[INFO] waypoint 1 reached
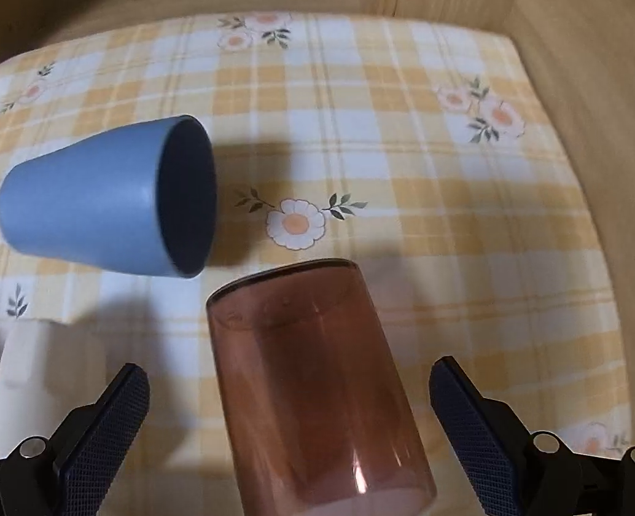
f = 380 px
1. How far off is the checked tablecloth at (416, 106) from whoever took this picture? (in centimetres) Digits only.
23.8
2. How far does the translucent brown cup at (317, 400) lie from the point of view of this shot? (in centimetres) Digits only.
10.6
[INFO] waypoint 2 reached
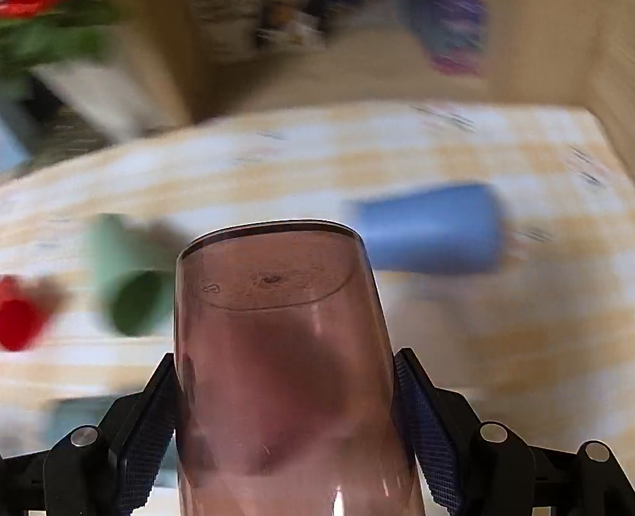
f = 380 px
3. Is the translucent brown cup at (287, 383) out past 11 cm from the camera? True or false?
false
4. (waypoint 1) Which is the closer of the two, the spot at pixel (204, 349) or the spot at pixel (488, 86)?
spot at pixel (204, 349)
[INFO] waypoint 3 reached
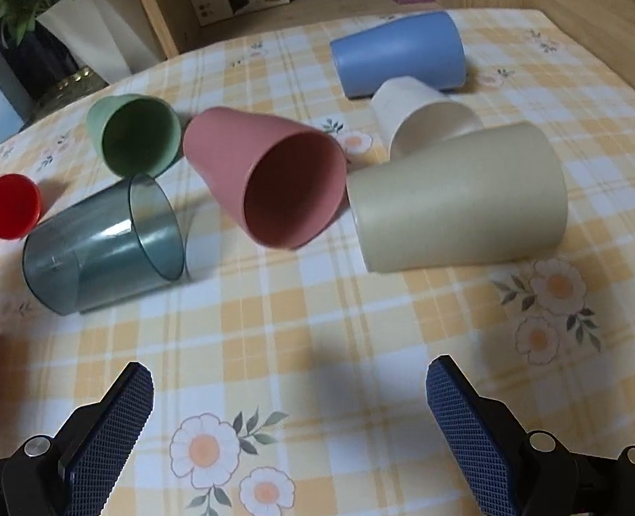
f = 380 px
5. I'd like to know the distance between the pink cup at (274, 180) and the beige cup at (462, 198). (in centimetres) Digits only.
12.6
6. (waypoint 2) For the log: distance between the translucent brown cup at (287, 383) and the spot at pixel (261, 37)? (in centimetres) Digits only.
59.5
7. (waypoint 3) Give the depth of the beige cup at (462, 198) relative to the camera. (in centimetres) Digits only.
16.5
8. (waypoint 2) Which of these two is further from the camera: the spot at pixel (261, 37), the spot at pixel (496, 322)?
spot at pixel (261, 37)
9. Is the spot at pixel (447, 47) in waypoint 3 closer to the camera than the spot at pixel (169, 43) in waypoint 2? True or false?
true
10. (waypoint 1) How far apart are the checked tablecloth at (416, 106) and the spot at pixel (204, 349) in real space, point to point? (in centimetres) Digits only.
20.2
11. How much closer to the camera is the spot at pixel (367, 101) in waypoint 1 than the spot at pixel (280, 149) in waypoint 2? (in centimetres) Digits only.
16.4
